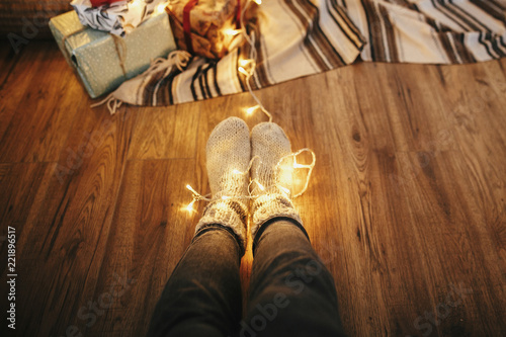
Measured from the camera, the knit sock cuff at (227,218) is 29.8 inches away.
Between the dark pants and the gift box at (110,51), the one that comes first in depth is the dark pants.
The direct distance between point (442,79) and the cream knitted sock at (228,177) works out to 26.3 inches.
